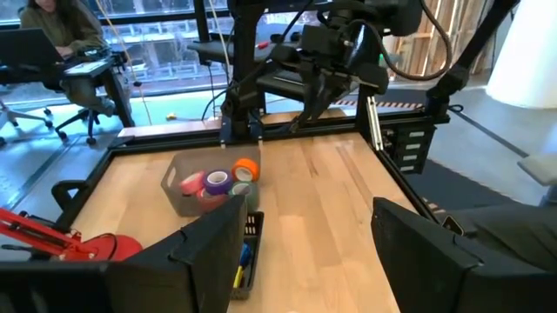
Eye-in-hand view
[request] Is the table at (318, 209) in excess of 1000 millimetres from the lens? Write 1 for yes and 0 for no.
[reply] 0
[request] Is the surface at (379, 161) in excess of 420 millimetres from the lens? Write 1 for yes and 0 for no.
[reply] 1
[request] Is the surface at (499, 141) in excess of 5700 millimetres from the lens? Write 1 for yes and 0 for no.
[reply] 0
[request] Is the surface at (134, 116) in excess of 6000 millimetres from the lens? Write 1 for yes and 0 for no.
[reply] 0
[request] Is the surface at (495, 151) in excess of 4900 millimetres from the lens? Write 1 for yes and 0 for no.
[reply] 0
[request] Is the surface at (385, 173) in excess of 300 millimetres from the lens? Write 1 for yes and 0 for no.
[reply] 1
